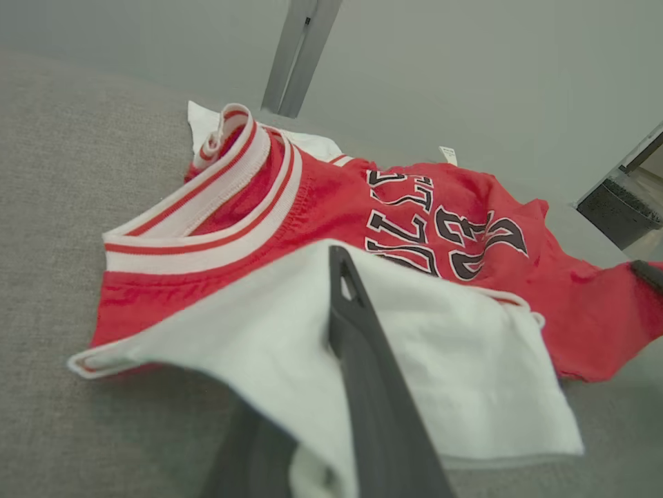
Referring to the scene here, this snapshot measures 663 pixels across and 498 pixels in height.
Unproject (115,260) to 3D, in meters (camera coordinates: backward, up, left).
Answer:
(-0.140, -0.005, 0.093)

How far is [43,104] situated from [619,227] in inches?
59.89

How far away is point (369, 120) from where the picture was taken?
70.5cm

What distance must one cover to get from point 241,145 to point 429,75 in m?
0.614

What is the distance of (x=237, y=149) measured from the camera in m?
0.176

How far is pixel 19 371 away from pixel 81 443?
35 mm

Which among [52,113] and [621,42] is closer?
[52,113]

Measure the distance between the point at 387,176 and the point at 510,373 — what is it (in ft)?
0.642

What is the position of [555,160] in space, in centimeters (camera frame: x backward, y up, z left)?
(-93.9, 24.6, -61.9)

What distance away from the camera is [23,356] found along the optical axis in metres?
0.114

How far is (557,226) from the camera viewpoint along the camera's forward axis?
46.0cm

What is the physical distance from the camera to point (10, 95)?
0.199m

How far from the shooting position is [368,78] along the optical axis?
25.07 inches

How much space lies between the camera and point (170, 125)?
0.805 ft

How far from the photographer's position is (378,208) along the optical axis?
23.8 centimetres

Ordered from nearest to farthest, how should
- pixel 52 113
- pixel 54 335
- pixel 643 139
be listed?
pixel 54 335, pixel 52 113, pixel 643 139

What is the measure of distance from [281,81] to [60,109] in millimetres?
460

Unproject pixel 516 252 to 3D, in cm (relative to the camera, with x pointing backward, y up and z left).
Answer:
(-25.5, -0.3, -13.7)

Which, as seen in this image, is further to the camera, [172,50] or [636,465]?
[172,50]

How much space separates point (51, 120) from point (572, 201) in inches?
51.79

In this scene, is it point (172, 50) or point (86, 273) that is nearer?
point (86, 273)

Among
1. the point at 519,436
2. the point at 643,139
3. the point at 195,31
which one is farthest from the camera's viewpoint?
the point at 643,139

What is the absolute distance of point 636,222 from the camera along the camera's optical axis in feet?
3.767
